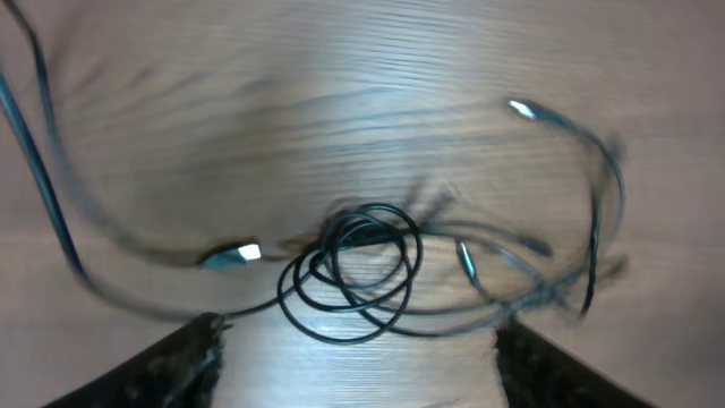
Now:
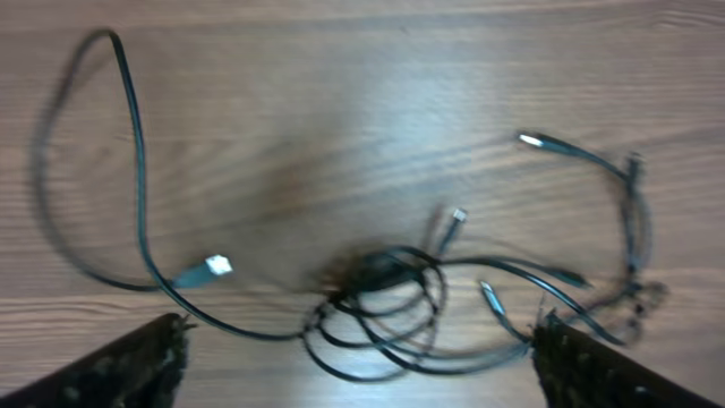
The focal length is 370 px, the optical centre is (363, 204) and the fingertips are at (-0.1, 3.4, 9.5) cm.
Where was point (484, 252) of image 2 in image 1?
[461, 217]
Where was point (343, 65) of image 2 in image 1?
out of view
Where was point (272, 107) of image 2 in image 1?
[253, 39]
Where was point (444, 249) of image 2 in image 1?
[426, 214]
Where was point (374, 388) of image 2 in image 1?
[344, 344]
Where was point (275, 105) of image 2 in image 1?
[257, 38]
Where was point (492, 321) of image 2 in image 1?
[464, 282]
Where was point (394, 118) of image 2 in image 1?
[388, 66]
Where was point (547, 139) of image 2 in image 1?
[536, 107]
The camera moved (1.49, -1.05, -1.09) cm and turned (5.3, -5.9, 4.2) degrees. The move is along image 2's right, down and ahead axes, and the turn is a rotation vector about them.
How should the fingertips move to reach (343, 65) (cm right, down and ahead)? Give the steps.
Match in image 1: out of view, so can't triangulate
Estimated depth: about 28.7 cm
Right of the camera = (x - centre x) * depth / focal length = (343 - 363) * 28.7 / 370 = -1.6 cm
Down from the camera = (y - centre y) * depth / focal length = (65 - 204) * 28.7 / 370 = -10.8 cm
From the fingertips = (right, down, depth) - fingertips = (-1.6, -10.8, 28.7) - (-0.1, 3.4, 9.5) = (-1.5, -14.2, 19.2) cm
Between the fingers? no
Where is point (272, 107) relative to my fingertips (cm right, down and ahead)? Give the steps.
Match in image 1: (253, 39)
Lens distortion: small
Without the rotation = (253, 39) rotated by (-5.3, 5.9, -4.2) degrees = (287, 89)
Parallax in y = 89 - 107 = -18 px
Pixels from centre = 89 - 204 = -115 px
Depth = (focal length * move down - pixels from centre * move ahead) / parallax = (370 * (-1.05) - (-115) * (-1.09)) / (-18) = (-388.5 - 125.35) / (-18) = -513.85 / (-18) = 28.5 cm
Right of the camera: about -7.1 cm
Down from the camera: about -7.6 cm
From the fingertips = (right, down, depth) - fingertips = (-7.1, -7.6, 28.5) - (-0.1, 3.4, 9.5) = (-7.0, -11.0, 19.0) cm
Between the fingers? no
